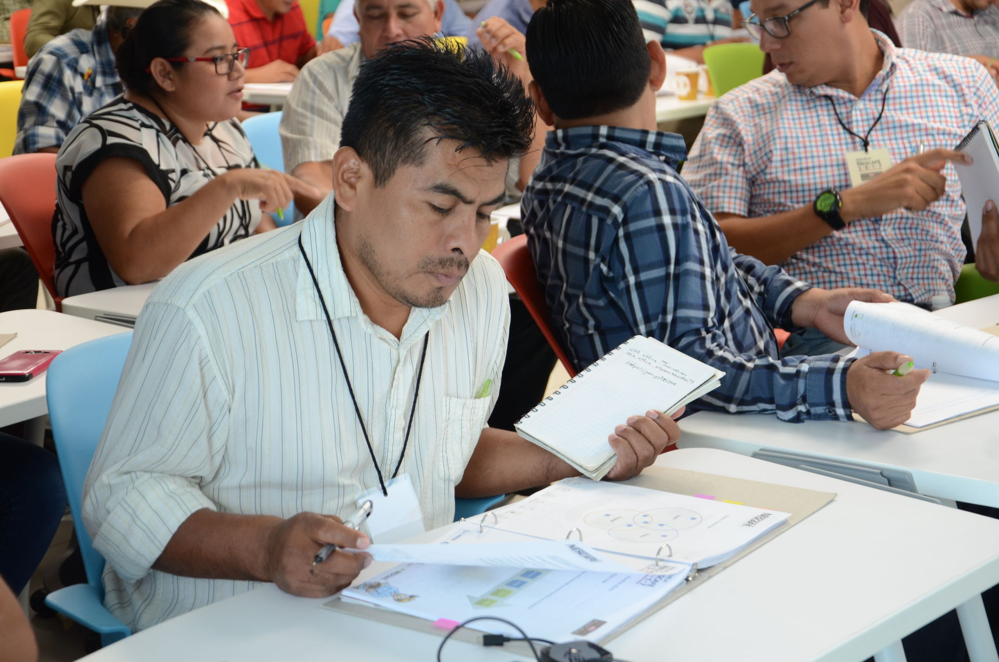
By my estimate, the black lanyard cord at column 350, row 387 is 1.51 m from the camera.
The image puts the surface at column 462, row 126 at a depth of 1.47 m.
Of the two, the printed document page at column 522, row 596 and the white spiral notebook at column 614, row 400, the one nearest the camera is the printed document page.
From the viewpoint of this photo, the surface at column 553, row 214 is 1.89 m away.
